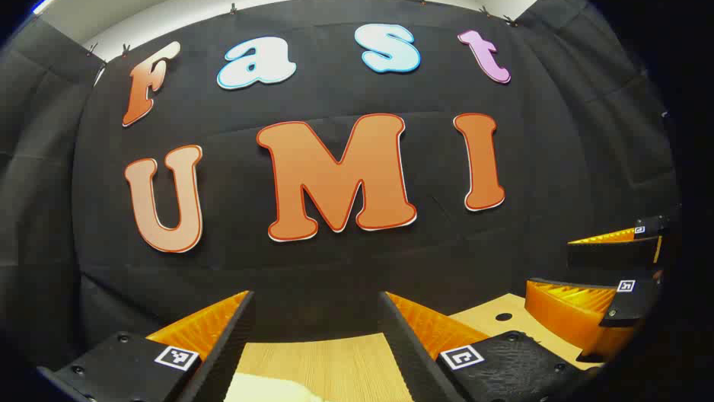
**Question:** What's the camera depth reading for the bench at x=355, y=366? Use a full sentence.
**Answer:** Looking through the camera, the bench at x=355, y=366 is about 51.3 cm away.

**Question:** Figure out whether point x=191, y=231 or point x=441, y=169 is nearer the camera. Use a full sentence.
**Answer:** For point x=441, y=169 versus point x=191, y=231, closer to the camera is point x=191, y=231.

**Question:** Determine the distance from point x=311, y=172 to the bench at x=355, y=366. Use a full sentence.
**Answer:** The real-world distance between point x=311, y=172 and the bench at x=355, y=366 is approximately 60.5 cm.

**Question:** Tell me the distance from the camera to point x=264, y=342. Use a full sentence.
**Answer:** Point x=264, y=342 appears at a camera distance of 63.0 cm.

**Question:** Let me know the depth of point x=217, y=130. Use a full sentence.
**Answer:** Measured from the camera, point x=217, y=130 is 56.3 cm away.

**Question:** How far off is point x=441, y=247 from whoever took this picture? Use a full sentence.
**Answer:** The estimated depth of point x=441, y=247 from the camera is 68.7 cm.

**Question:** Estimate the distance that separates point x=441, y=169 and point x=191, y=231. Use a full sentence.
**Answer:** The distance of point x=441, y=169 from point x=191, y=231 is about 73.2 cm.

